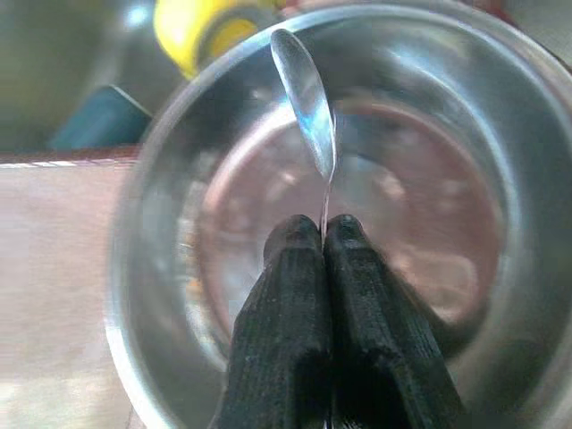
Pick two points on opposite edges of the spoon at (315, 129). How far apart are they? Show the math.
Real span ≈ 1.2 cm
Opposite edges: (301, 133), (335, 124)
Span in the image = √((335 − 301)² + (133 − 124)²) = 35 px
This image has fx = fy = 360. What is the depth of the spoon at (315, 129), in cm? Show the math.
Distance = focal length × real span ÷ span in the image = 360 × 1.2 ÷ 35 = 12.3 cm
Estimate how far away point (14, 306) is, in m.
0.197
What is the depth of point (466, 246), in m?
0.124
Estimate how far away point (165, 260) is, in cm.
14.8
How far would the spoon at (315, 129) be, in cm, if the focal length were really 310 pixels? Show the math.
Distance = focal length × real span ÷ span in the image = 310 × 1.2 ÷ 35 = 10.6 cm
